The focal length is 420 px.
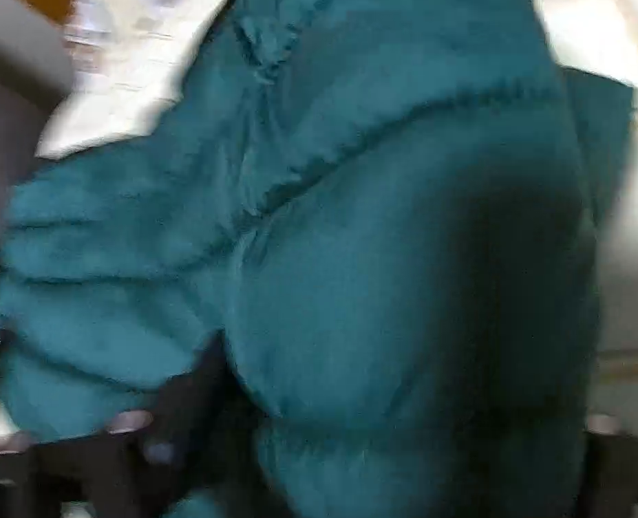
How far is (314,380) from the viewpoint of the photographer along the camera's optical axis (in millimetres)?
76

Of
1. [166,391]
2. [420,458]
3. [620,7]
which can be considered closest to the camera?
[420,458]

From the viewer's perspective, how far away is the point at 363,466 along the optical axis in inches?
2.63

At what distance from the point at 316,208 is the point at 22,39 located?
190.1 centimetres

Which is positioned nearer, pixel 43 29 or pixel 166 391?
pixel 166 391

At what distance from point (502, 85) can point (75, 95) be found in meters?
2.021

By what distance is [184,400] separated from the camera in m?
0.083

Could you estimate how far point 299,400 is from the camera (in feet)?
0.259

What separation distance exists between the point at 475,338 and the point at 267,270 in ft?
0.151

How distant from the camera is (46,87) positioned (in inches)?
59.43

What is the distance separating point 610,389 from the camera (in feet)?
0.360

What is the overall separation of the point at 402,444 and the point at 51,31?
5.915 ft

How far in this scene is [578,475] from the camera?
0.190 feet

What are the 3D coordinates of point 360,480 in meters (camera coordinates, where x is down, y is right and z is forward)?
(0.039, 0.006, 0.066)

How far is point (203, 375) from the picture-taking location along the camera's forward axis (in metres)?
0.092

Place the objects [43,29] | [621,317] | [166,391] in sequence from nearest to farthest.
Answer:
[166,391], [621,317], [43,29]

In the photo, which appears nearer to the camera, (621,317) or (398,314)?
(398,314)

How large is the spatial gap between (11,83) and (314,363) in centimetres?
205.1

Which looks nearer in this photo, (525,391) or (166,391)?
(525,391)

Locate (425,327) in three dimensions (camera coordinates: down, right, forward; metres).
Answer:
(0.011, 0.017, 0.066)

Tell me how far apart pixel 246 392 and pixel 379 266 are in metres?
0.046

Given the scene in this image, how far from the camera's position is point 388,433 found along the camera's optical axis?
0.219ft

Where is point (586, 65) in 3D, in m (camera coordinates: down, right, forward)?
(-0.087, 0.119, 0.147)
